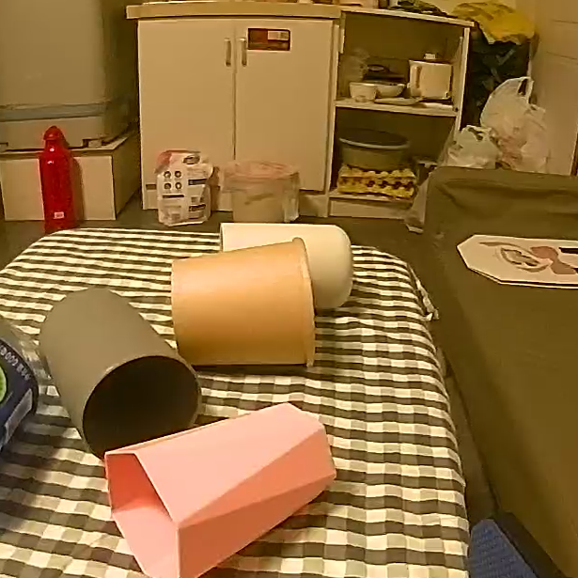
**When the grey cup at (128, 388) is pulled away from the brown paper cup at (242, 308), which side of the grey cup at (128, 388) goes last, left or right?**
right

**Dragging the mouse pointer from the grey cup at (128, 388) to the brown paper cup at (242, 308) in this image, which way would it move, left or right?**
right

